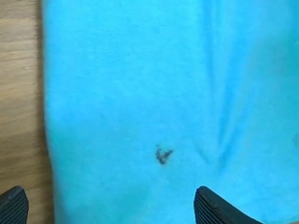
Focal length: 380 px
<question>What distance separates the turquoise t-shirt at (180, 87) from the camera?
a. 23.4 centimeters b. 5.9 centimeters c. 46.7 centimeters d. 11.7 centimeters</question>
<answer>a</answer>
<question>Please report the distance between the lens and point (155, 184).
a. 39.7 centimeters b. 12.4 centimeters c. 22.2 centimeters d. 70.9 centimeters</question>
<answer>c</answer>
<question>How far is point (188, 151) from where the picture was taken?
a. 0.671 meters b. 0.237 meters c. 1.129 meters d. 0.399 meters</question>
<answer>b</answer>
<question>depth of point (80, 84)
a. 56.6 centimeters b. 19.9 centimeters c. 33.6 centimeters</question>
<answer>b</answer>
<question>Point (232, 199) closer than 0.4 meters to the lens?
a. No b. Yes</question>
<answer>b</answer>
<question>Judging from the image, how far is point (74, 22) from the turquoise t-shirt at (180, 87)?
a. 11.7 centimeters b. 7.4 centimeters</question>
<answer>b</answer>
